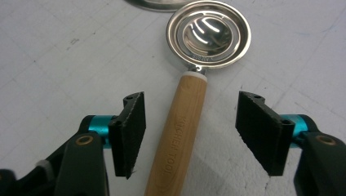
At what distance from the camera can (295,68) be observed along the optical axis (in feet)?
0.493

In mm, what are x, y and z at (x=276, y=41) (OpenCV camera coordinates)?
(95, -51, 161)

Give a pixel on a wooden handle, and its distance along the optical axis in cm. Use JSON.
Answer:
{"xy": [179, 135], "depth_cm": 11.7}

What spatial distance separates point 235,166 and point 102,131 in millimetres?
97

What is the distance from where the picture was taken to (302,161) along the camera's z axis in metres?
0.064

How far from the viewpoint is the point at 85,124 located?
0.074 metres

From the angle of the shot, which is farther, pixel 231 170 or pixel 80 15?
pixel 80 15

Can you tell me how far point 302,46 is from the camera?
157 mm

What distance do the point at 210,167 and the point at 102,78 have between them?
0.382ft

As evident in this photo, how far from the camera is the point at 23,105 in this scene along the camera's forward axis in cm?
15.3

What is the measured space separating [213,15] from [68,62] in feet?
0.468

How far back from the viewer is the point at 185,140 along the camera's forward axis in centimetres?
11.7

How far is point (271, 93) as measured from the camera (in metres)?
0.143

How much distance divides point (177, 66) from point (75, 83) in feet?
0.304

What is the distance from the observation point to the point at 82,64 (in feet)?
0.542

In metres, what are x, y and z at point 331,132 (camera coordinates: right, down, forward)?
(0.117, 0.026, 0.129)

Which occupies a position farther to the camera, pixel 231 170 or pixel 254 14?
pixel 254 14

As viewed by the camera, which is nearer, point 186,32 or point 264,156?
point 264,156
